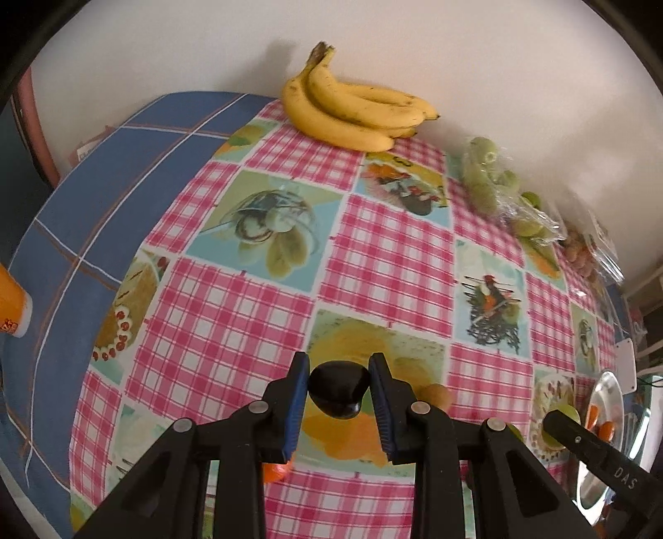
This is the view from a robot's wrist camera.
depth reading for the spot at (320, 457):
147 millimetres
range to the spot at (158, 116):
275 millimetres
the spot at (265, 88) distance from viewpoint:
323 millimetres
